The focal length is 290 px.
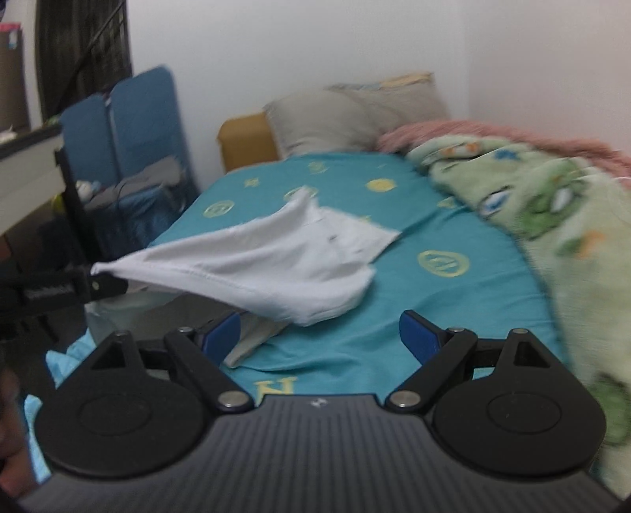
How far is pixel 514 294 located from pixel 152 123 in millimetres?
1433

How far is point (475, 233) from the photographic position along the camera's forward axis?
0.473 m

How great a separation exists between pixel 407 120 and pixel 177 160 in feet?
3.247

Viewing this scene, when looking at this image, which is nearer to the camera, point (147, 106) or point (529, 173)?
point (529, 173)

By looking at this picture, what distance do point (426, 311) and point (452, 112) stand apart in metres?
1.157

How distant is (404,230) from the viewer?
0.498m

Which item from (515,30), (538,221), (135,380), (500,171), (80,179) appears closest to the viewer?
(135,380)

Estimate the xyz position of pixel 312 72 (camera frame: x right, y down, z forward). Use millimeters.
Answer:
(-32, -707, 1063)

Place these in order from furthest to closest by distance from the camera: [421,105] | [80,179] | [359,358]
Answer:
1. [80,179]
2. [421,105]
3. [359,358]

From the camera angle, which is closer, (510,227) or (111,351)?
(111,351)

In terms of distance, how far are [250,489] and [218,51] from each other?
1367 mm

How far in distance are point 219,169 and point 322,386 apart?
1.216 meters

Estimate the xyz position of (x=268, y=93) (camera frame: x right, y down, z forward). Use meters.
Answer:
(-0.219, -0.632, 1.104)

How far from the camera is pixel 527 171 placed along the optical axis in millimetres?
459

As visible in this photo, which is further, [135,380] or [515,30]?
[515,30]

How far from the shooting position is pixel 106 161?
3.698 feet

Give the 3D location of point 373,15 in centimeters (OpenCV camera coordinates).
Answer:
(21.9, -95.1, 93.4)

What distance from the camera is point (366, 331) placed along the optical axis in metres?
0.288

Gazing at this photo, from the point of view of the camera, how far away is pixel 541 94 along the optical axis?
2.044 ft

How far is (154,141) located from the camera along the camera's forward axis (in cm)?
113.9

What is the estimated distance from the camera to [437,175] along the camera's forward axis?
632 millimetres

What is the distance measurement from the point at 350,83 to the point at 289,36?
33.4 centimetres

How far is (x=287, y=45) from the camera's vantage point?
1.002 metres
